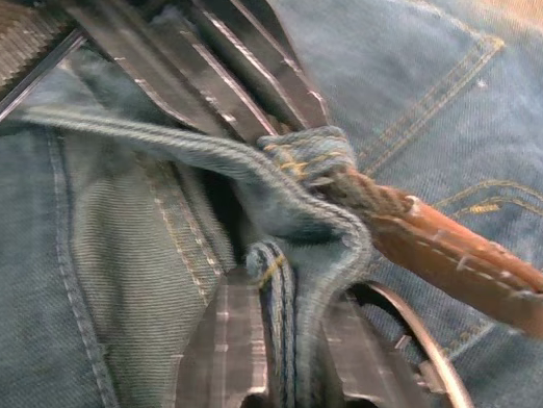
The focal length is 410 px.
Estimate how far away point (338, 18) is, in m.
0.207
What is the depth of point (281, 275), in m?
0.081
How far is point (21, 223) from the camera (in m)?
0.132
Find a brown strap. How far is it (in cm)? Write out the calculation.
Pixel: (469, 266)
Endpoints: (431, 283), (463, 227)
Apparent span = sqrt((463 - 431)^2 + (283 - 227)^2) = 64 px
Actual span: about 1.3 cm
Distance from the camera = focal length * actual span / apparent span = 410 * 1.3 / 64 = 8.3 cm
